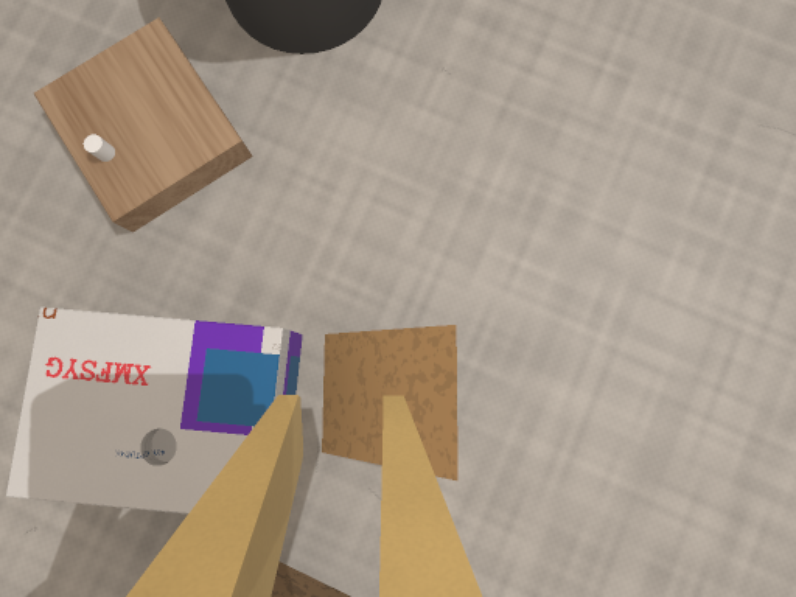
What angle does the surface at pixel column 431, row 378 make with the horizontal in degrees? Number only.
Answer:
45
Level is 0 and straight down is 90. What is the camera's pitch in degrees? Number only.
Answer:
82
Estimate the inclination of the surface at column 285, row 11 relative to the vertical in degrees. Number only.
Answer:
0
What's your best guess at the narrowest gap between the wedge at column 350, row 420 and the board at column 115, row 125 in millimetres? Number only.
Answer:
75
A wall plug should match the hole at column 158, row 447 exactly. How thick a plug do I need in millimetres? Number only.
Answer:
11
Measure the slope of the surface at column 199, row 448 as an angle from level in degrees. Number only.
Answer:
0
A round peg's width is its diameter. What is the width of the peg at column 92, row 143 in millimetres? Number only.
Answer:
7
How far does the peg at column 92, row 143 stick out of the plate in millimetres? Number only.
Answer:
8
